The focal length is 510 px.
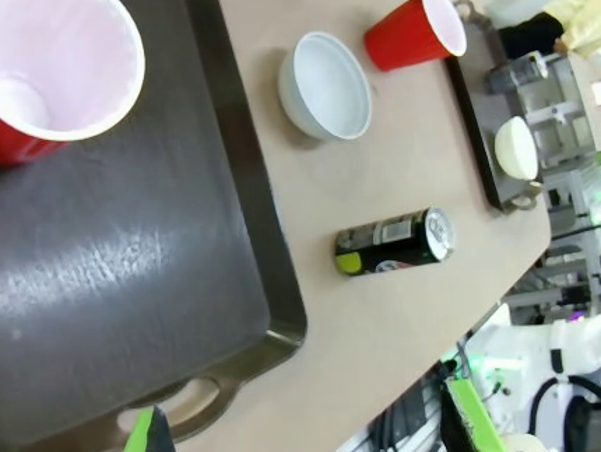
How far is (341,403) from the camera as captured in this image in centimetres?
52.2

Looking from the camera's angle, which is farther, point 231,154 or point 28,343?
point 231,154

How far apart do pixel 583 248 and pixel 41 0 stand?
2790 millimetres

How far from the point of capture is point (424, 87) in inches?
29.86

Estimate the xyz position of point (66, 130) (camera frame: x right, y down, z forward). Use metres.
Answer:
(-0.150, -0.061, 0.298)

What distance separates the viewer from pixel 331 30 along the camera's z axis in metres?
0.610

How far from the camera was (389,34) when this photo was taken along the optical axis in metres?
0.611

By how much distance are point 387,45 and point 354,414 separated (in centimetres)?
45.1

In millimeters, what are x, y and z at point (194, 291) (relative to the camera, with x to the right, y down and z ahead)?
(-87, 55, 412)

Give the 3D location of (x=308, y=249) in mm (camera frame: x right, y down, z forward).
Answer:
(8, 25, 525)

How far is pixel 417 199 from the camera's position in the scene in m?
0.688

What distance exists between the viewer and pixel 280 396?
46.7cm

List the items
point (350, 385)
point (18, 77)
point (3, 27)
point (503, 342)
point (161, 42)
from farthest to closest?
1. point (503, 342)
2. point (350, 385)
3. point (161, 42)
4. point (18, 77)
5. point (3, 27)

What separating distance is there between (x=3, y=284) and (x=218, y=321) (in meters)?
0.187

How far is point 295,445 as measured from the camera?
465mm

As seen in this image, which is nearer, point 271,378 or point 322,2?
point 271,378

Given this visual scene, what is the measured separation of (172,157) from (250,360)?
7.40 inches

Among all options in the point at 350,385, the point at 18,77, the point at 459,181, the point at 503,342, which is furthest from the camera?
the point at 503,342

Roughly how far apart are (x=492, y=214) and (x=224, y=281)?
593 mm

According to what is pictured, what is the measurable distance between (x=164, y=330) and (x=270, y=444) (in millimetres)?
158

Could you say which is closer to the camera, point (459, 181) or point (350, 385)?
point (350, 385)

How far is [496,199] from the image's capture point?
2.750 feet

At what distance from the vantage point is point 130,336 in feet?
1.189
